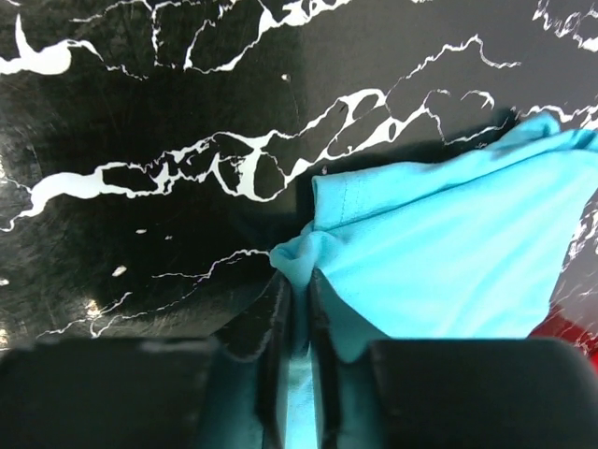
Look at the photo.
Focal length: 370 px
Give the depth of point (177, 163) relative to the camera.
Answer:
Roughly 11.7 cm from the viewpoint.
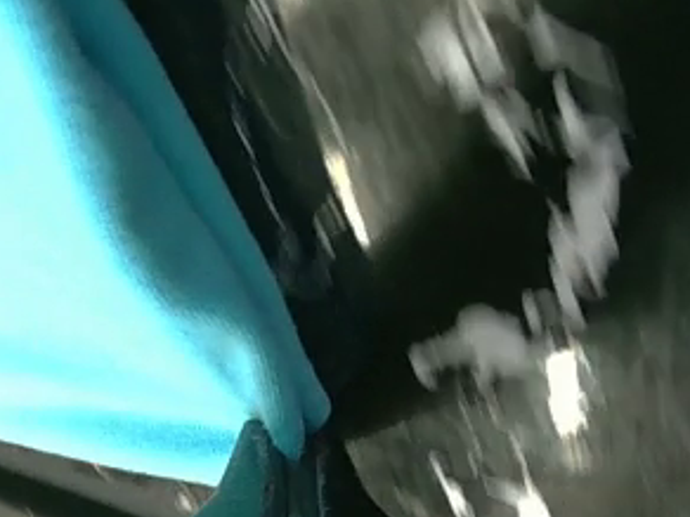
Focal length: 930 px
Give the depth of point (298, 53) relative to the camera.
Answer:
Roughly 9.8 cm from the viewpoint.
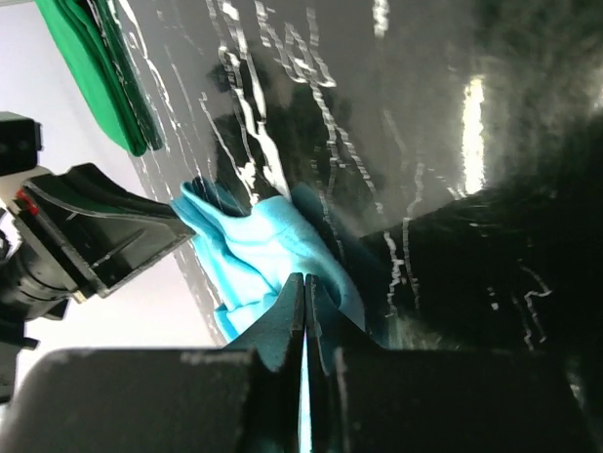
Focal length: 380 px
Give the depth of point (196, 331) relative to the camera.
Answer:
Roughly 80.7 cm from the viewpoint.
